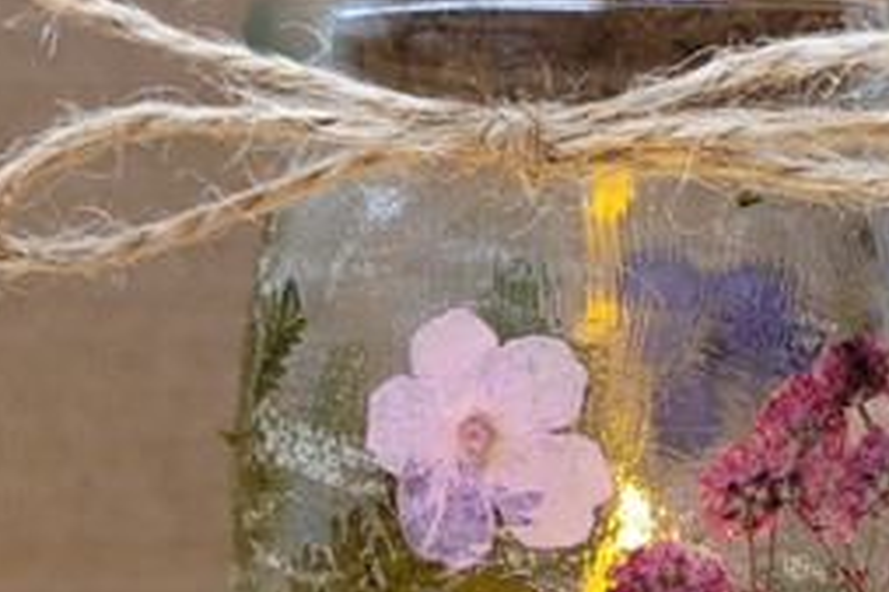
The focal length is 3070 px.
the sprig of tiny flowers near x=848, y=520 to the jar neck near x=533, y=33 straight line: 2.5 inches
